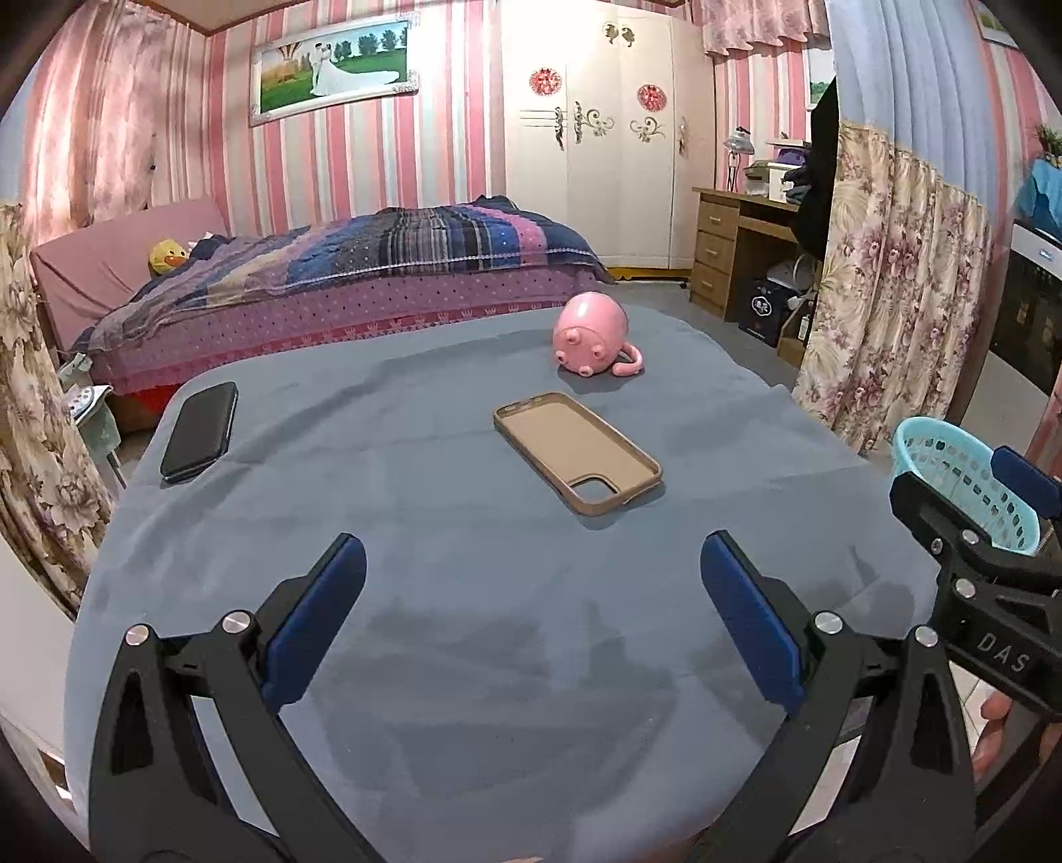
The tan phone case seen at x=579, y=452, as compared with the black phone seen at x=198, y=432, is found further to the right in the image.
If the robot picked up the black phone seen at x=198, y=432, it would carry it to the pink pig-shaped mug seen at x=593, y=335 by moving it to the right in the frame.
